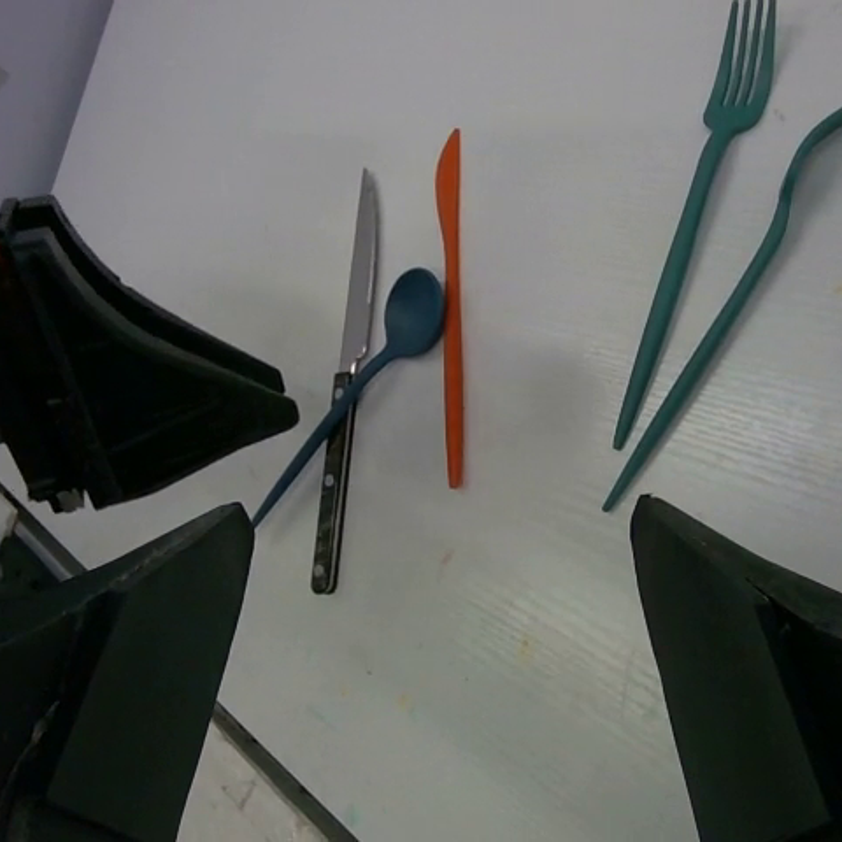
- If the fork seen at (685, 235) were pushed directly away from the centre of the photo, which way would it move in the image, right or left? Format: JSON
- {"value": "right"}
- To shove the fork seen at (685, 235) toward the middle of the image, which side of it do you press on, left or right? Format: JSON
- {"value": "right"}
